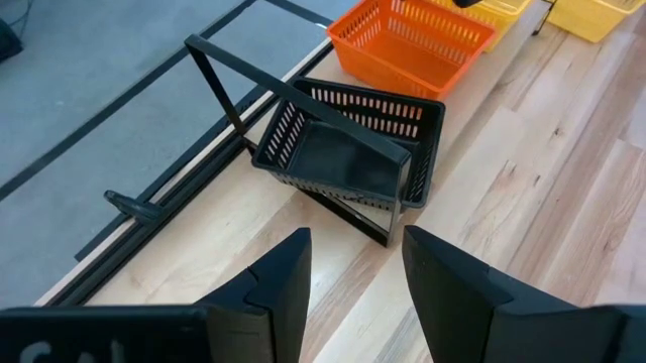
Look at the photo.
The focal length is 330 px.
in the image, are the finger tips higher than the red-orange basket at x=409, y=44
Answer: no
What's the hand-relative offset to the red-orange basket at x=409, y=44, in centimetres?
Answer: right 9.8; up 8.3; forward 37.1
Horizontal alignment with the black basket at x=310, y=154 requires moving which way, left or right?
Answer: left
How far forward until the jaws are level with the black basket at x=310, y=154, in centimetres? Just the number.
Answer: 26.1
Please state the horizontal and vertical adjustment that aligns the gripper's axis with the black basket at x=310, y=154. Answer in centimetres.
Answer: left 2.9; down 3.9
